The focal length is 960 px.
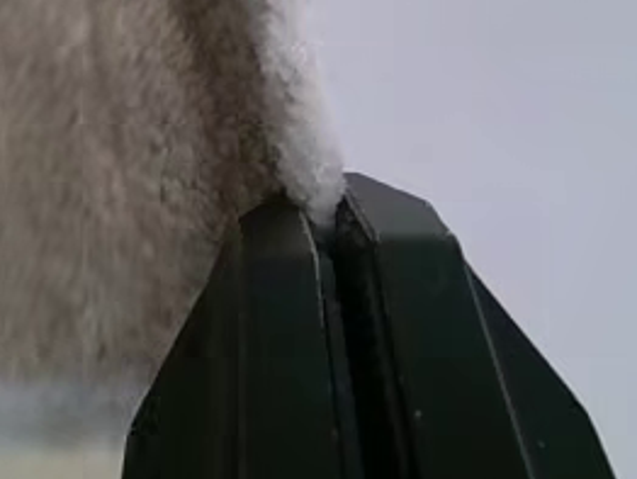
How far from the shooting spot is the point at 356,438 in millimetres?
67

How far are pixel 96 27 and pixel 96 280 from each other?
2.6cm

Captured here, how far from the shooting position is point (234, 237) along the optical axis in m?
0.08

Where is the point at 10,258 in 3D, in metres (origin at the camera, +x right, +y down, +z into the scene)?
(-0.031, 0.002, 0.097)

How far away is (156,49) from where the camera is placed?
9.6cm

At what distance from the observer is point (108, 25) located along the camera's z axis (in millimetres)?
96

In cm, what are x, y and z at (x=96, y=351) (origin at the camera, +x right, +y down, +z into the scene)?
(-2.3, 1.1, 9.8)

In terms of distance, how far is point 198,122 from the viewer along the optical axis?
0.10 m

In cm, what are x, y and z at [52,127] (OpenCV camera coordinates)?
(-2.7, -1.1, 9.6)

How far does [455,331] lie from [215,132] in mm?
33

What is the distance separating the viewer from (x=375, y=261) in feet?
0.25

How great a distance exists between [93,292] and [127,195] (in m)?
0.01

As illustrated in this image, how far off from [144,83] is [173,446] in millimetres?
43

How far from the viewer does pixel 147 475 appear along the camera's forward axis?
0.214 feet

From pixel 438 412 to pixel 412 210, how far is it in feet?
0.08

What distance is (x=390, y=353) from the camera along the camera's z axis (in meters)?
0.07

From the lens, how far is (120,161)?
0.10 m

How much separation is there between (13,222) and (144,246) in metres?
0.01
